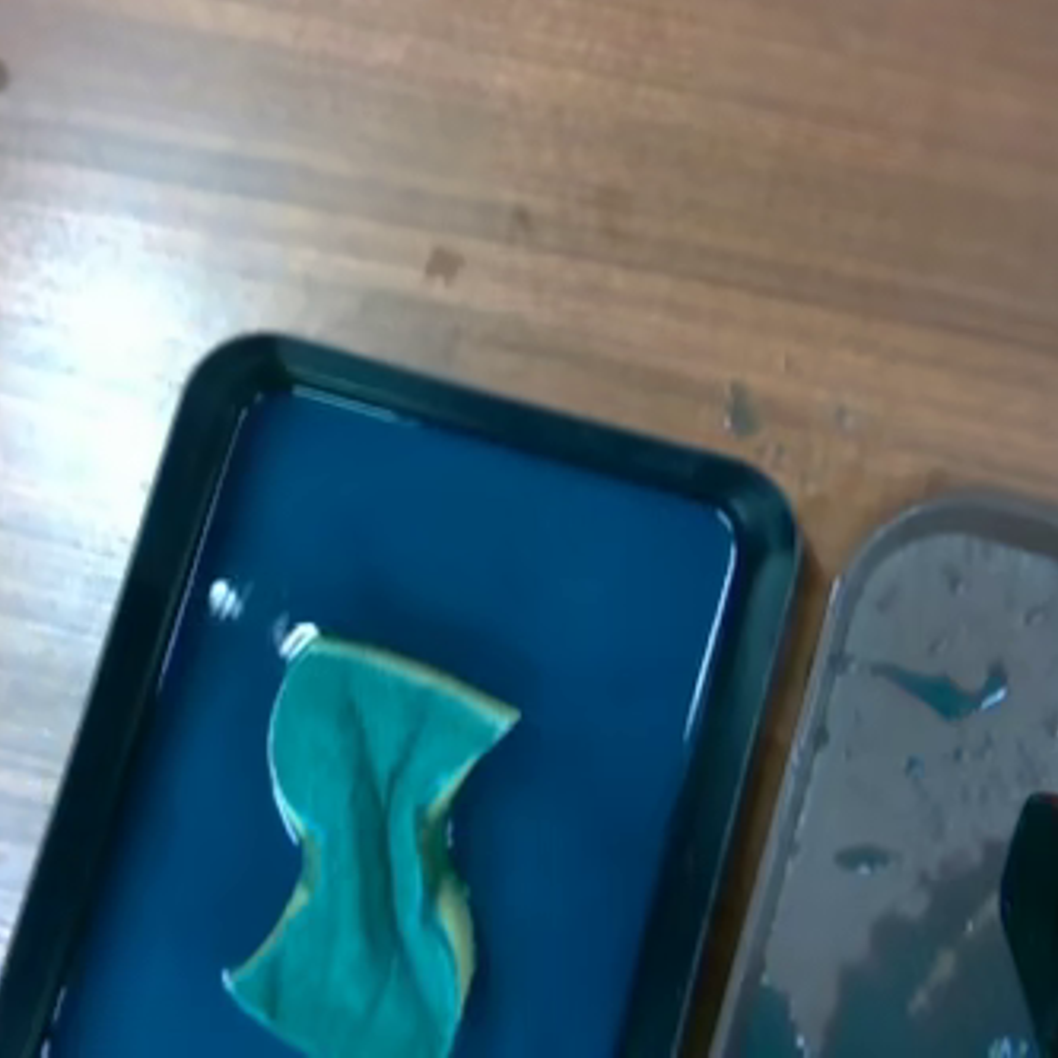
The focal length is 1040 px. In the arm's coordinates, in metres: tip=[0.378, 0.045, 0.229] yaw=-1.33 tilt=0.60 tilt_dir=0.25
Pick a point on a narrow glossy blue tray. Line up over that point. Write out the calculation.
Narrow glossy blue tray: at (652, 713)
Spot straight below the gripper: (492, 704)
Offset right in the picture ≈ 0.050 m
Offset up in the picture ≈ -0.004 m
Picture right, in the arm's axes = (cos(yaw), sin(yaw)) = (cos(-1.33), sin(-1.33)) = (0.238, -0.971)
Picture up, in the arm's axes = (-sin(yaw), cos(yaw)) = (0.971, 0.238)
Move = offset right * picture right + offset up * picture up = 0.050 * (0.238, -0.971) + (-0.004) * (0.971, 0.238) = (0.008, -0.050) m
Goal = tip + move = (0.378, 0.045) + (0.008, -0.050) = (0.386, -0.005) m
Distance to move = sqrt(0.008^2 + (-0.050)^2) = 0.051 m
Lined up to begin with (within 0.02 m)? 0.051 >= 0.02, so no
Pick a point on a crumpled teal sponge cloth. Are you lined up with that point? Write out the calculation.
Crumpled teal sponge cloth: at (373, 849)
Spot straight below the gripper: (492, 704)
Offset right in the picture ≈ -0.034 m
Offset up in the picture ≈ -0.041 m
Picture right, in the arm's axes = (cos(yaw), sin(yaw)) = (cos(-1.33), sin(-1.33)) = (0.238, -0.971)
Picture up, in the arm's axes = (-sin(yaw), cos(yaw)) = (0.971, 0.238)
Move = offset right * picture right + offset up * picture up = -0.034 * (0.238, -0.971) + (-0.041) * (0.971, 0.238) = (-0.048, 0.023) m
Goal = tip + move = (0.378, 0.045) + (-0.048, 0.023) = (0.330, 0.068) m
Distance to move = sqrt((-0.048)^2 + 0.023^2) = 0.053 m
Lined up (within 0.02 m)? 0.053 >= 0.02, so no
